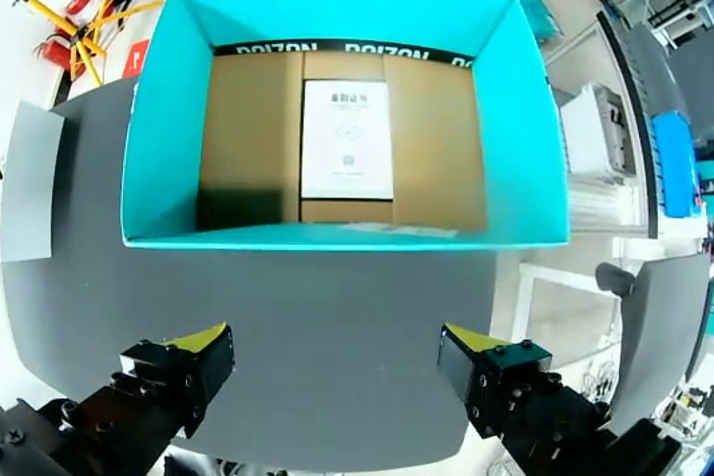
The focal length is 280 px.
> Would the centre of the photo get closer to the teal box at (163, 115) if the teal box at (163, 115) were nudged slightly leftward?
no
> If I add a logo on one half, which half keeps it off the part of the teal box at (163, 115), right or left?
right
